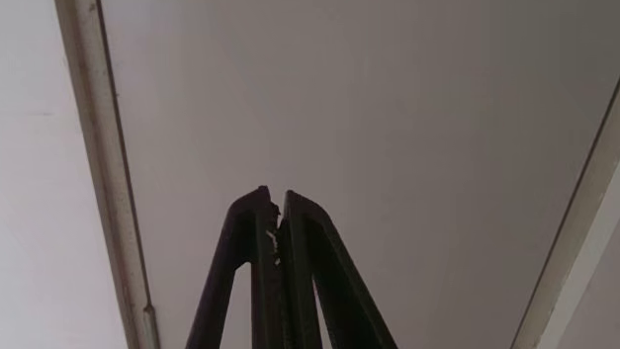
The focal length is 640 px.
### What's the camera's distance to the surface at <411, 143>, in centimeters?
Around 72.8 centimeters.

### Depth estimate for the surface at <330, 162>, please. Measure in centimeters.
74.1 centimeters or so.

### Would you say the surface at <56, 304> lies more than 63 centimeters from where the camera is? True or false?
true

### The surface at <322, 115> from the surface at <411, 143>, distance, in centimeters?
Around 10.2 centimeters.

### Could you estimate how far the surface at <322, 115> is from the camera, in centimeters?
Depth: 70.7 centimeters.

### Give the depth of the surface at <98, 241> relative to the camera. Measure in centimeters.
The camera is 77.2 centimeters from the surface at <98, 241>.

